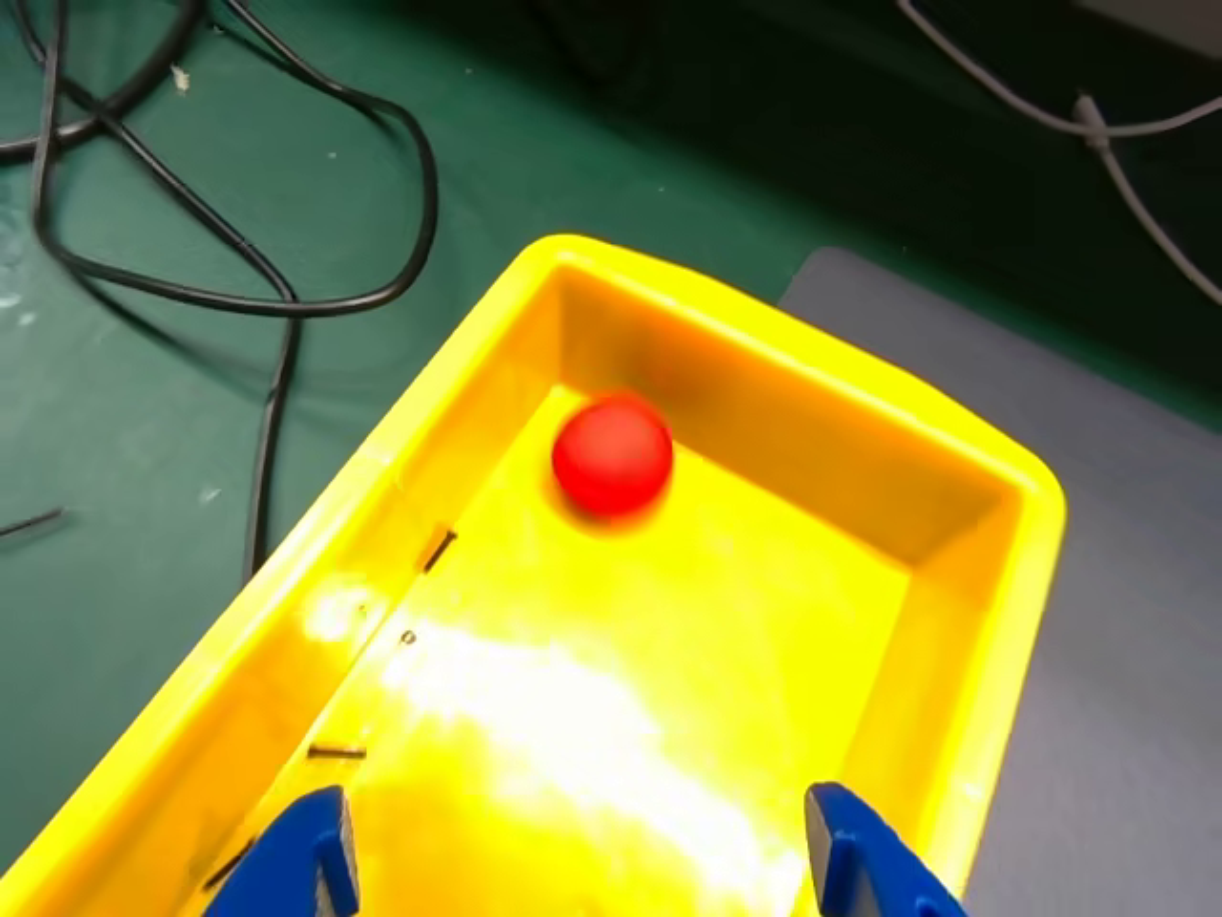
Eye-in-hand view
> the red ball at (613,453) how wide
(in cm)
4
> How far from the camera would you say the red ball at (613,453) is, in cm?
20
